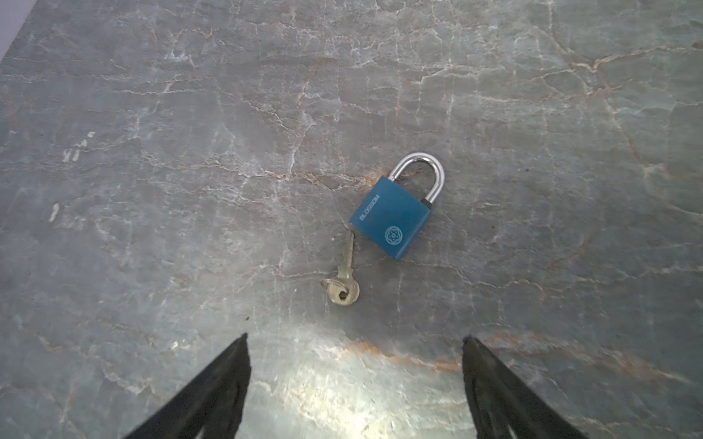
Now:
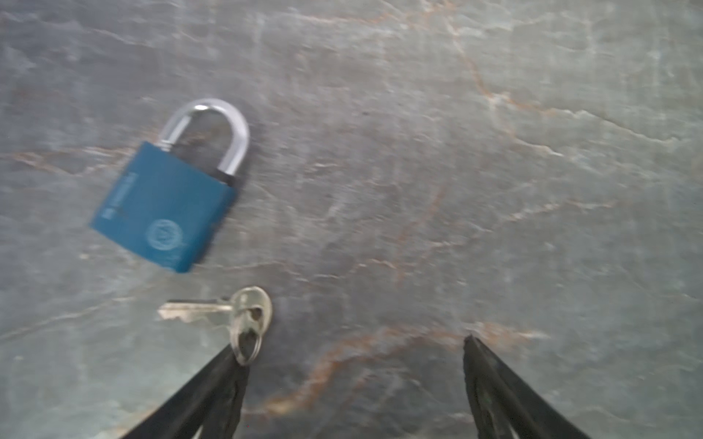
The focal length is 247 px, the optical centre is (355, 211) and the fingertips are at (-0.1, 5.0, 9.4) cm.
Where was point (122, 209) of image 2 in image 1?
[369, 216]
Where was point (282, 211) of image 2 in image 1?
[457, 232]
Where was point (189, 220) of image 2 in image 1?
[407, 229]
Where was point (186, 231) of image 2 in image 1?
[405, 235]
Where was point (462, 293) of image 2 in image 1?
[603, 324]
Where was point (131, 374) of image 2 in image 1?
[353, 317]
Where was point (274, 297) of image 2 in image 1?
[447, 290]
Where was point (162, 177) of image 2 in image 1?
[393, 200]
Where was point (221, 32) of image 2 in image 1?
[425, 106]
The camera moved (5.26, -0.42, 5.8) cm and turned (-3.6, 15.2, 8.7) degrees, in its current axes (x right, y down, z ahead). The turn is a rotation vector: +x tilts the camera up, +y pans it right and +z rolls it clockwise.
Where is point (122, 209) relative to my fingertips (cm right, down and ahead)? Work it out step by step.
Same point in image 1: (369, 216)
Lens distortion: small
Without the rotation = (369, 216) rotated by (3.6, -15.2, -8.7) degrees = (302, 203)
Parallax in x = 302 - 122 = 180 px
Pixels from centre = 302 - 355 = -53 px
Depth = (focal length * move right - pixels from centre * move ahead) / parallax = (247 * 5.26 - (-53) * 5.8) / 180 = (1299.22 - (-307.4)) / 180 = 1606.62 / 180 = 8.9 cm
Right of the camera = (x - centre x) * depth / focal length = (122 - 355) * 8.9 / 247 = -8.4 cm
Down from the camera = (y - centre y) * depth / focal length = (209 - 211) * 8.9 / 247 = -0.1 cm
Offset = (right, down, depth) - fingertips = (-8.4, -0.1, 8.9) - (-0.1, 5.0, 9.4) = (-8.3, -5.1, -0.5) cm
Between the fingers? no
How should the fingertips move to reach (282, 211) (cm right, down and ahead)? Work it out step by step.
Same point in image 1: (457, 232)
Lens distortion: small
Without the rotation = (457, 232) rotated by (3.6, -15.2, -8.7) degrees = (387, 206)
Parallax in x = 387 - 282 = 105 px
Pixels from centre = 387 - 355 = 32 px
Depth = (focal length * move right - pixels from centre * move ahead) / parallax = (247 * 5.26 - 32 * 5.8) / 105 = (1299.22 - 185.6) / 105 = 1113.62 / 105 = 10.6 cm
Right of the camera = (x - centre x) * depth / focal length = (282 - 355) * 10.6 / 247 = -3.1 cm
Down from the camera = (y - centre y) * depth / focal length = (211 - 211) * 10.6 / 247 = 0.0 cm
Offset = (right, down, depth) - fingertips = (-3.1, 0.0, 10.6) - (-0.1, 5.0, 9.4) = (-3.0, -5.0, 1.2) cm
Between the fingers? no
